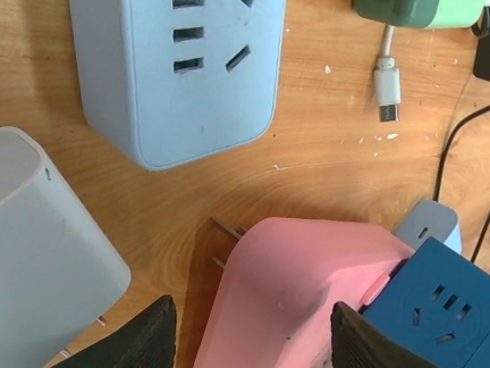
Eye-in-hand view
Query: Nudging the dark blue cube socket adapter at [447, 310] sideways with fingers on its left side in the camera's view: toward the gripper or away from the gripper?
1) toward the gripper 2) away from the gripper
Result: 2
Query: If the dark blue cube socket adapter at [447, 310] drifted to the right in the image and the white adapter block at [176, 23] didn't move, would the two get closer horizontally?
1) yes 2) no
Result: 2
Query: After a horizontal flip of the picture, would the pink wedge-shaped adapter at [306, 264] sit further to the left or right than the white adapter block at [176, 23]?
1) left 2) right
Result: 1
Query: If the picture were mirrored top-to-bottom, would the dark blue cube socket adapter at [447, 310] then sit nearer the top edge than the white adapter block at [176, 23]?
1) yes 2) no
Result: 1
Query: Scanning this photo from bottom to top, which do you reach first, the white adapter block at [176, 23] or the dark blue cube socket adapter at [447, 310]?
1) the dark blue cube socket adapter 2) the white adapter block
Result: 1
